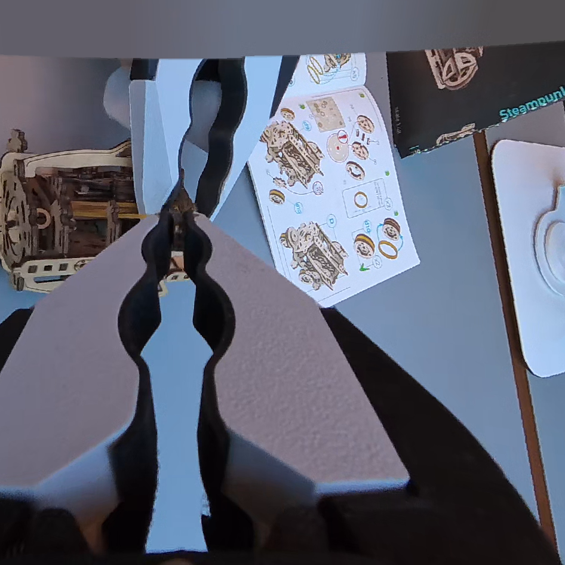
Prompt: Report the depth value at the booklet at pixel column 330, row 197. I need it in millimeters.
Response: Roughly 366 mm.

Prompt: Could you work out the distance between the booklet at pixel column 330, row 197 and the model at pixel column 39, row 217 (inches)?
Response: Roughly 9.0 in in a straight line.

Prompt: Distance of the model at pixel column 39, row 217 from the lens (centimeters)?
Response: Roughly 18.2 cm.

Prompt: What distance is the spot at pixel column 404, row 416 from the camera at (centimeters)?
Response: Around 8.0 cm.

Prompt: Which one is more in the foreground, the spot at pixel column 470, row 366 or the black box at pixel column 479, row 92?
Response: The black box at pixel column 479, row 92.

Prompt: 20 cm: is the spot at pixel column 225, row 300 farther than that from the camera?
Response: Nope

